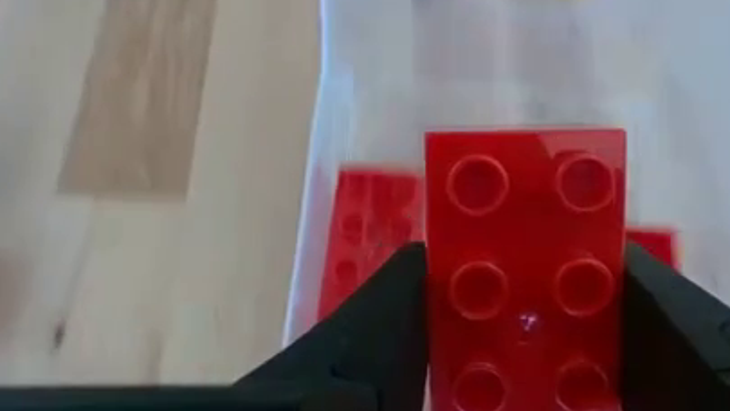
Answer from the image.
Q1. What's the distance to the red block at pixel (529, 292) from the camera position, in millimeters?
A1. The z-distance from the camera to the red block at pixel (529, 292) is 89 millimeters.

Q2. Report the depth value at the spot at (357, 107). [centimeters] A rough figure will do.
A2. The z-distance from the camera to the spot at (357, 107) is 25 centimeters.

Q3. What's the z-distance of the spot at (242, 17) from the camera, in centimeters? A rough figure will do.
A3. The spot at (242, 17) appears at a camera distance of 26 centimeters.

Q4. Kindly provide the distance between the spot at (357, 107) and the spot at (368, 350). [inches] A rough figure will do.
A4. Measured point to point, the spot at (357, 107) and the spot at (368, 350) are 7 inches apart.

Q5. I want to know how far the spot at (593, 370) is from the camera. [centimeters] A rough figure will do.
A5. The spot at (593, 370) sits 9 centimeters from the camera.

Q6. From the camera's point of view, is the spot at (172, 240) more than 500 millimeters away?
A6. no

